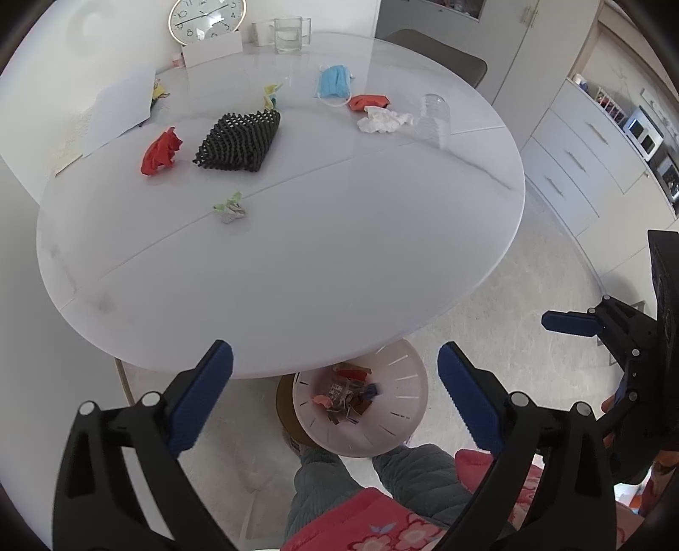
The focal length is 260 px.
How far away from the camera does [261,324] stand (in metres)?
0.247

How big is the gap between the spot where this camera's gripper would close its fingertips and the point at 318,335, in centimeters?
12.0

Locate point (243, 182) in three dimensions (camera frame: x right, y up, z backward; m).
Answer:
(-0.121, 0.124, -0.318)

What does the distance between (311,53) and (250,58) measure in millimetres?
181

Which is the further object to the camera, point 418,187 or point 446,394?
point 446,394

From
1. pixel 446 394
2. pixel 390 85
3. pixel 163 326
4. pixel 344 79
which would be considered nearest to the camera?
pixel 163 326

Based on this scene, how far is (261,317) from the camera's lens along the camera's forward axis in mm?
250

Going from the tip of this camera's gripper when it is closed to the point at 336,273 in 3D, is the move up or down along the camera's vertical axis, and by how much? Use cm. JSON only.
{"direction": "up", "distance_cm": 3.8}

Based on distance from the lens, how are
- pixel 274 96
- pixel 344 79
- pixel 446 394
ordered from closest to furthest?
pixel 274 96 → pixel 344 79 → pixel 446 394

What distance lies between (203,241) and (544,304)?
1.598 metres

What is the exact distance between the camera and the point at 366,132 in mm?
380

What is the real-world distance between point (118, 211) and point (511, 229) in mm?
603

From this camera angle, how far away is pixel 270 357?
0.769 ft

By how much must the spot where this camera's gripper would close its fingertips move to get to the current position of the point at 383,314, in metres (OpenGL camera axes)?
(0.050, -0.005, -0.131)

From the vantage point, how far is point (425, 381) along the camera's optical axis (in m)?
0.447

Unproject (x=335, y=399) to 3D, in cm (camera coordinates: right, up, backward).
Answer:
(0.1, -31.2, -60.6)

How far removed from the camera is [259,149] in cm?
31.8

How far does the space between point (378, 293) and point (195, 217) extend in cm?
24.2

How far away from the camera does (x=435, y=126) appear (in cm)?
42.1

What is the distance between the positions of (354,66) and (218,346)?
0.722 metres

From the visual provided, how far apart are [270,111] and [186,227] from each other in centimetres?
22.6

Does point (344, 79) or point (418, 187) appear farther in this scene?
point (344, 79)

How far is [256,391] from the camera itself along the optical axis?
2.854 feet

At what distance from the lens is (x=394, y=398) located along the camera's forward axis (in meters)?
0.550

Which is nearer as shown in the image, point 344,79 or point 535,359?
point 344,79

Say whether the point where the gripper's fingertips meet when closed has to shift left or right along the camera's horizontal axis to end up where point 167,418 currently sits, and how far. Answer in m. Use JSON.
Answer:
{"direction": "left", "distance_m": 0.052}

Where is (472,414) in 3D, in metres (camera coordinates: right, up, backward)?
(0.050, -0.050, -0.076)
